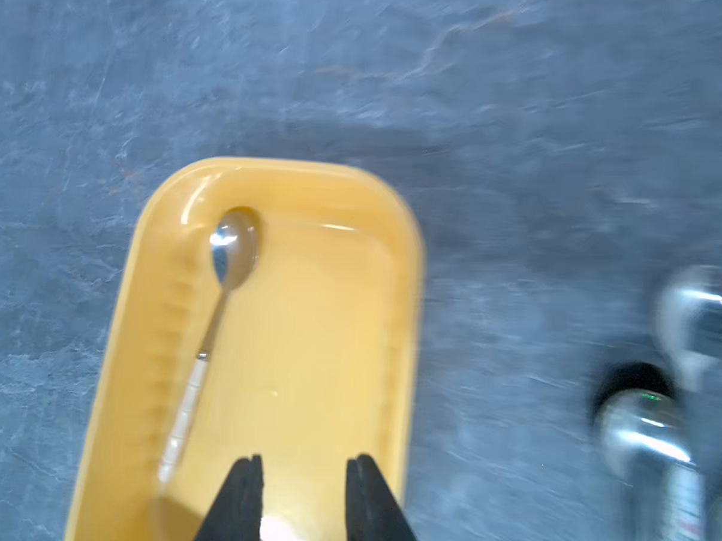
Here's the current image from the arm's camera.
Query: Which is the far one, pixel <400, 522> or pixel <576, 490>?
Result: Pixel <576, 490>.
Query: What's the range from the camera to pixel <435, 245>?
Result: ~27.1 cm.
Query: Find the depth of pixel <189, 500>.
Result: ~25.6 cm.
Query: How far is pixel <576, 490> from pixel <685, 92>?
Result: ~23.0 cm.
Query: What distance separates pixel <716, 353> from the camera?
Result: ~24.8 cm.
Query: Straight-line distance, pixel <712, 361> to pixel <189, 500>?
Result: ~31.2 cm.
Query: Say how far pixel <716, 353> is from pixel <400, 522>.
Result: ~25.0 cm.
Query: What distance is pixel <685, 92> from the camera at?
Result: ~27.2 cm.
